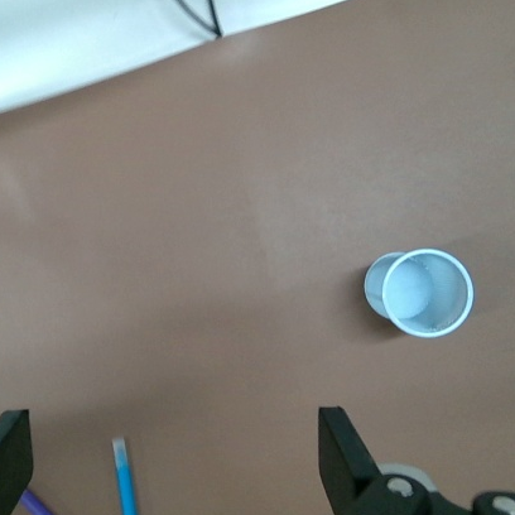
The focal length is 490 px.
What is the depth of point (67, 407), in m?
0.625
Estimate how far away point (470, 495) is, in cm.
56.9
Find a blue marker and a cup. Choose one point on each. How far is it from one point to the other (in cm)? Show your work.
Blue marker: pixel (121, 458), depth ≈ 61.1 cm
Cup: pixel (419, 288), depth ≈ 58.0 cm
Offset in the image plane ≈ 42.1 cm
Depth offset = 61.1 − 58.0 = 3.1 cm
Total distance = √(offset in the image plane² + depth offset²) = √(42.1² + 3.1²) = 42.2 cm
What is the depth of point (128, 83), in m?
0.635
